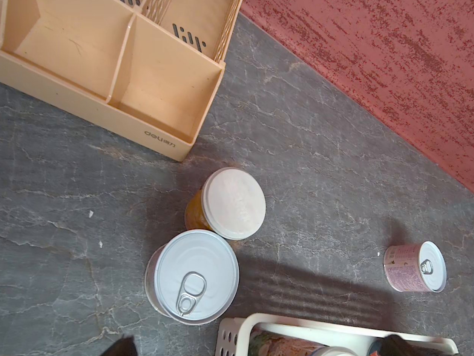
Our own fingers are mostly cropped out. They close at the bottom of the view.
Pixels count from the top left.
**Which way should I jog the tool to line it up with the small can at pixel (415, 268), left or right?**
Looks like right.

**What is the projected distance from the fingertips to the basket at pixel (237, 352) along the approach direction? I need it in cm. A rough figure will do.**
Roughly 7 cm ahead of the tips.

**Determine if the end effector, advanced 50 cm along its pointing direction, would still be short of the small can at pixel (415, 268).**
no

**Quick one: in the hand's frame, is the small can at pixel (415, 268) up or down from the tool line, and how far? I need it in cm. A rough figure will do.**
You'd move 17 cm down.

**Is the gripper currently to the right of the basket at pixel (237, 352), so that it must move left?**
yes

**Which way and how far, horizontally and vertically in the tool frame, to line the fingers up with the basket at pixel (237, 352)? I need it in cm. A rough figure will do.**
You'd move 2 cm left and 10 cm down.

